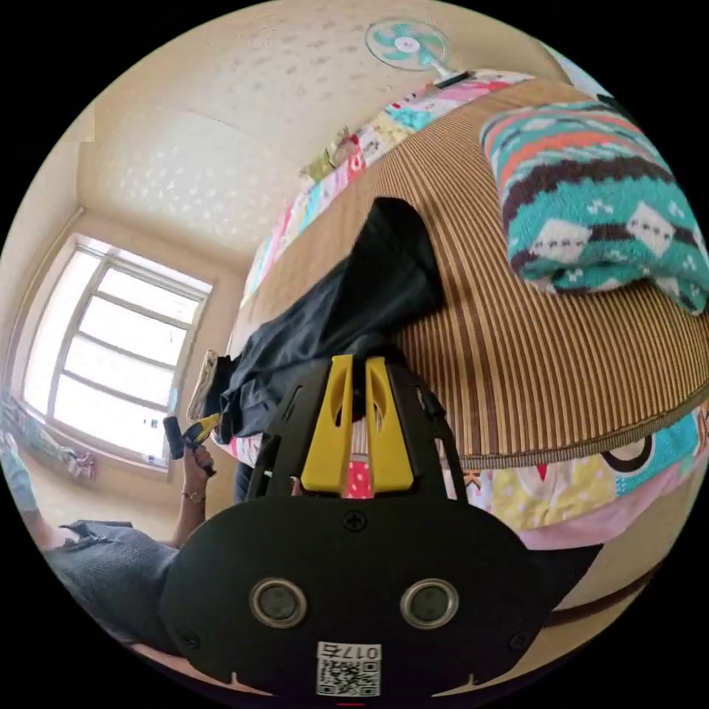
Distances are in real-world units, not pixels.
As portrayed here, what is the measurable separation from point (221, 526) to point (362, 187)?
2.184 ft

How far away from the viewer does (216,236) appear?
4.266 feet

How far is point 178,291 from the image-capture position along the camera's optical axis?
1426 mm

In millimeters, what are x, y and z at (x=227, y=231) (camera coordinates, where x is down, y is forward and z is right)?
(-1040, 1276, -1018)

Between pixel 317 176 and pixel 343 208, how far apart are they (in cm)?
62.3

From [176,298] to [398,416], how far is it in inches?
88.14

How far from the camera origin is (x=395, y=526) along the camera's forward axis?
0.042 meters

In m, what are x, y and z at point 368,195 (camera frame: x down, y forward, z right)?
(-0.407, 0.411, 0.033)

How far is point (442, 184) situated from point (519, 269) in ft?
0.859

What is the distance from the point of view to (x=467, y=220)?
0.669 ft

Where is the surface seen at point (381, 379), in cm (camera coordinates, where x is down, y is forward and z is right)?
(0.9, 9.8, 1.3)

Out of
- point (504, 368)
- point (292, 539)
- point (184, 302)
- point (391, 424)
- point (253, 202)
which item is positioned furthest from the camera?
point (184, 302)

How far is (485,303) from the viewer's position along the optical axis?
6.86 inches

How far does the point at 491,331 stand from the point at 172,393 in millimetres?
1944

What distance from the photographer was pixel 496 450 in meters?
0.137

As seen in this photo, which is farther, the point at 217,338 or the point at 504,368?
the point at 217,338

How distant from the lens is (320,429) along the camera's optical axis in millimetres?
76

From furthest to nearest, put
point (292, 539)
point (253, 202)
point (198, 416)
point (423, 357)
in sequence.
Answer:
1. point (253, 202)
2. point (198, 416)
3. point (423, 357)
4. point (292, 539)

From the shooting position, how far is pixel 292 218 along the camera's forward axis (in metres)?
0.947

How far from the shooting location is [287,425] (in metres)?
0.077

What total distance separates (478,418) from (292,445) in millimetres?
158

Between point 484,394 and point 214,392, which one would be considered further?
point 214,392
